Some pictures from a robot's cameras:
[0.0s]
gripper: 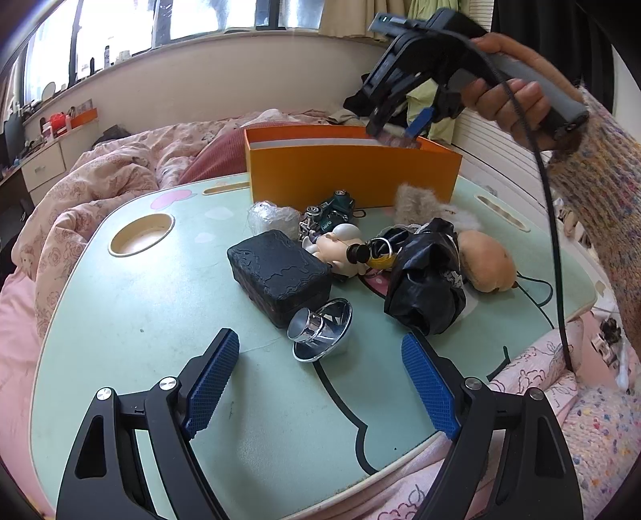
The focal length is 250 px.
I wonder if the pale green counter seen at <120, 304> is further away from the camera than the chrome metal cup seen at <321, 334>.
yes
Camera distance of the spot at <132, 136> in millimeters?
The spot at <132, 136> lies at roughly 597 millimeters from the camera.
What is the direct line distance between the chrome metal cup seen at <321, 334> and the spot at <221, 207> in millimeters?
The distance from the chrome metal cup seen at <321, 334> to the spot at <221, 207> is 191 millimeters.
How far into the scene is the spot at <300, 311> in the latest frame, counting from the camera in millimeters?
The distance from the camera to the spot at <300, 311> in the latest frame is 117 millimeters.
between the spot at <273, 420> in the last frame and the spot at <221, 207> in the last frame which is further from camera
In terms of distance to the camera, between the spot at <273, 420> in the last frame and the spot at <221, 207> in the last frame the larger belongs to the spot at <221, 207> in the last frame.
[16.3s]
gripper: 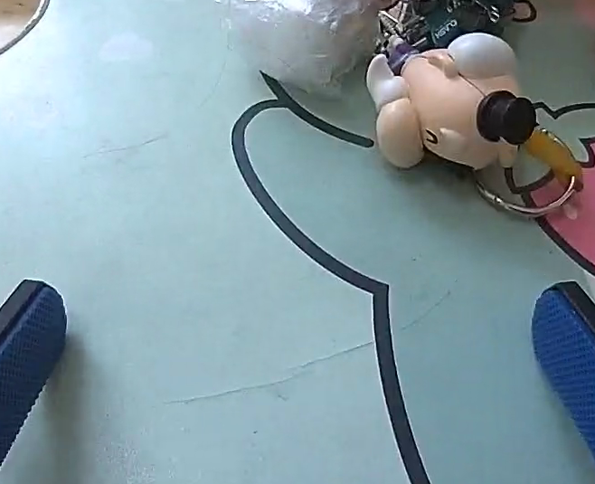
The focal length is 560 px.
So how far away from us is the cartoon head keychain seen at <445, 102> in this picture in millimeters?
The cartoon head keychain seen at <445, 102> has a depth from the camera of 122 millimeters.
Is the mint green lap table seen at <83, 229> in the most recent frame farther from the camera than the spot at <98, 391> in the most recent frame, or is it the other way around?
Of the mint green lap table seen at <83, 229> in the most recent frame and the spot at <98, 391> in the most recent frame, the one sitting further away is the mint green lap table seen at <83, 229> in the most recent frame.
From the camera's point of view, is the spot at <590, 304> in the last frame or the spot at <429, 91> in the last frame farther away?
Checking the spot at <429, 91> in the last frame against the spot at <590, 304> in the last frame, the farther from the camera turns out to be the spot at <429, 91> in the last frame.
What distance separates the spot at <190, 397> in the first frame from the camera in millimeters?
The camera sees the spot at <190, 397> in the first frame at a depth of 65 millimeters.
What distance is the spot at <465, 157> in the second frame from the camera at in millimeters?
Judging by eye, the spot at <465, 157> in the second frame is 126 millimeters from the camera.
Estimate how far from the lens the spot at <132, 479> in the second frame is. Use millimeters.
The estimated depth of the spot at <132, 479> in the second frame from the camera is 101 millimeters.
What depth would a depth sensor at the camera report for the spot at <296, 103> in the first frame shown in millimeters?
Judging by eye, the spot at <296, 103> in the first frame shown is 1158 millimeters from the camera.
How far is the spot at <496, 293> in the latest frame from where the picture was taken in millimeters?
The camera is separated from the spot at <496, 293> in the latest frame by 124 millimeters.
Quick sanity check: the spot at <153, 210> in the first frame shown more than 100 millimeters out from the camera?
yes
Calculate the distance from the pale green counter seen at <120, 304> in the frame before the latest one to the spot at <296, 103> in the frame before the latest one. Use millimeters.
The distance of the pale green counter seen at <120, 304> in the frame before the latest one from the spot at <296, 103> in the frame before the latest one is about 1404 millimeters.
